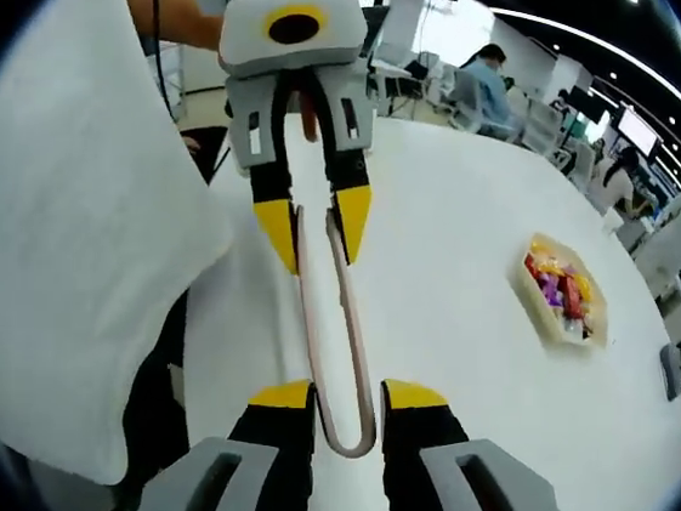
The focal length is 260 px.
**Question:** Tell which is farther away: the spot at pixel (261, 221) or the spot at pixel (233, 460).
**Answer:** spot at pixel (261, 221)

**Question:** Compute the depth of the spot at pixel (352, 477) in camera coordinates. Use inches. Leave out the unit.
**Answer:** 5.4

**Question:** Find which of the spot at pixel (389, 159) and the spot at pixel (282, 381) lies farther from the camera.
**Answer:** spot at pixel (389, 159)

